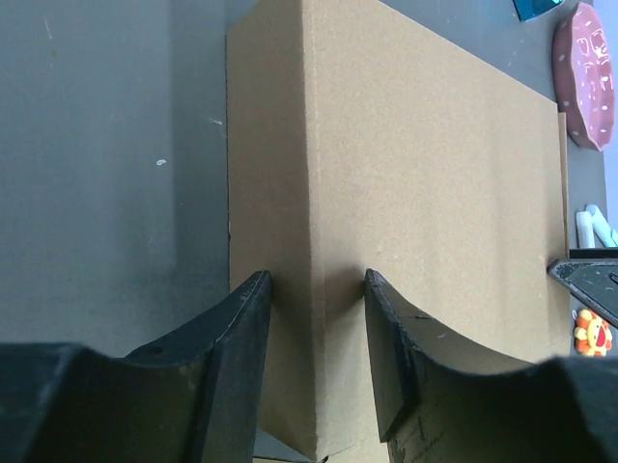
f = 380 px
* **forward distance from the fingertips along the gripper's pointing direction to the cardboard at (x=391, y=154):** 5.1 centimeters.
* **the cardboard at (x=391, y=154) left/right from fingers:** 3.3 centimeters right.
